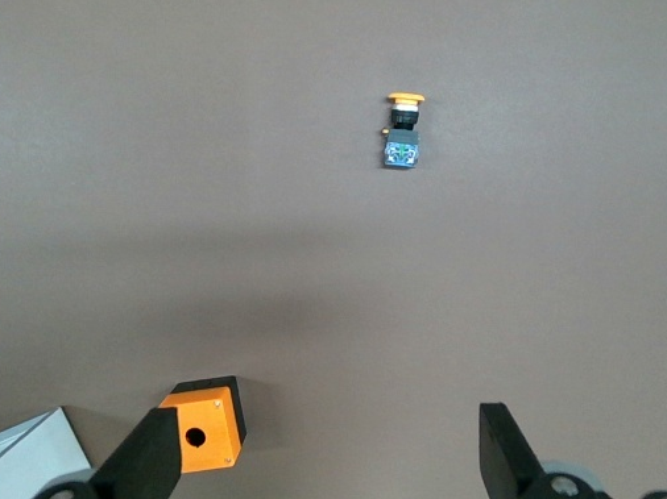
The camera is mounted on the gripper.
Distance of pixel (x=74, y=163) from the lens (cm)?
About 57.5 centimeters.
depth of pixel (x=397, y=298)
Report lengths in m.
About 0.582 meters.
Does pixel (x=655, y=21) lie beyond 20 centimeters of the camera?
Yes.
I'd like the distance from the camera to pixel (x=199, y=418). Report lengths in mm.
About 550 millimeters.
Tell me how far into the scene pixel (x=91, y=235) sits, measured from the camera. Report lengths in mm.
About 588 millimeters.
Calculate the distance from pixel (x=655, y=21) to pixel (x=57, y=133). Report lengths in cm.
About 66.2 centimeters.
